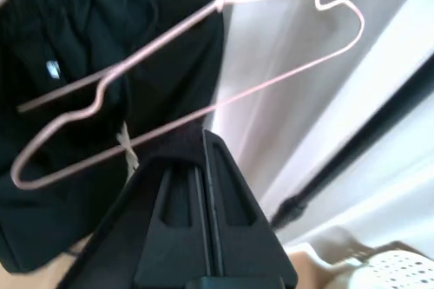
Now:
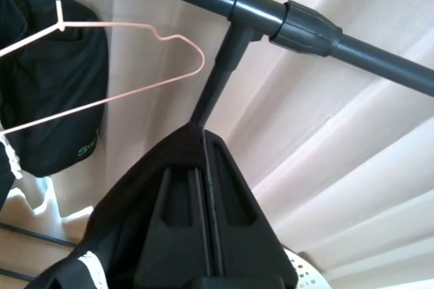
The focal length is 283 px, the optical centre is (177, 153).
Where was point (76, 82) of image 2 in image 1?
[191, 77]
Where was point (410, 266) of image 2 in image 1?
out of view
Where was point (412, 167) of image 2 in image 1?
out of view
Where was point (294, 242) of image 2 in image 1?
out of view
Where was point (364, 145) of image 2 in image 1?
out of view
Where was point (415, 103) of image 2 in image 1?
out of view
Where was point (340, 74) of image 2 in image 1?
out of view
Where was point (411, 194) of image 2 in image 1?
out of view
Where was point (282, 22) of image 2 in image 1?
out of view
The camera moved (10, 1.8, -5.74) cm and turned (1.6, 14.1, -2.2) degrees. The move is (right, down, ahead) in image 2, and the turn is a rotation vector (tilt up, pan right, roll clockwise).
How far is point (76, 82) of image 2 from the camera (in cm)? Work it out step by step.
In image 1: (191, 77)
Lens distortion: small
Without the rotation = (191, 77) rotated by (-1.6, -14.1, 2.2) degrees = (124, 83)
Parallax in x = 124 - 76 = 48 px
Pixels from centre = 124 - 177 = -53 px
Depth = (focal length × move right - pixels from centre × move ahead) / parallax = (283 × 10 - (-53) × (-5.74)) / 48 = (2830 - 304.22) / 48 = 2525.78 / 48 = 52.6 cm
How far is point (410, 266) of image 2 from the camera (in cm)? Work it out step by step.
In image 1: out of view, so can't triangulate
Depth ≈ 98.1 cm
